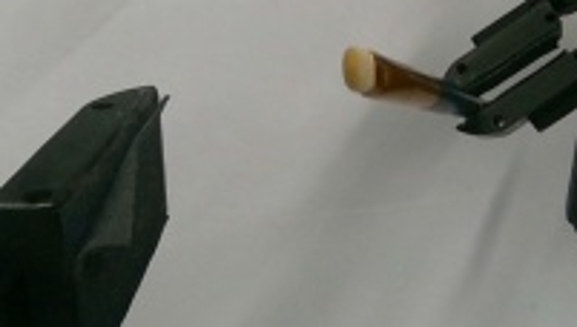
estimated 3D distance, the spot at [110, 176] to the spot at [351, 225] (cm) = 16.3
measured distance the spot at [176, 242] to the spot at [331, 136] (cm) = 7.4
farther target (the spot at [351, 225], the spot at [110, 176]) = spot at [351, 225]
Euclidean distance the spot at [193, 21] to the spot at [44, 296] (cm) = 22.0
camera-to-spot at [176, 242] distance (cm) = 22.8
nearest to cam (the spot at [457, 24]|the spot at [44, 296]) = spot at [44, 296]
the spot at [331, 136] distance from lens (cm) = 25.3
